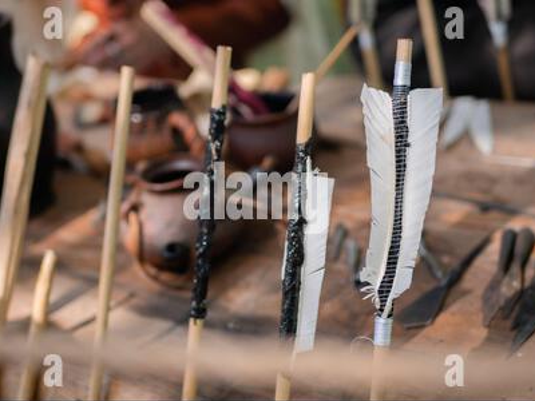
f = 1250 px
Input: Let me know the length of the white feather fletching at column 384, row 182.
Output: approximately 12 cm
Input: What distance separates the white feather fletching at column 384, row 182 from the camera?
Output: approximately 68 cm
Input: How wide must the gripper open to fit around the dark ceramic vessel at column 167, row 222?
Output: approximately 9 cm
Input: What's the range from the camera to the pale wooden twig at column 11, row 222?
Output: approximately 86 cm
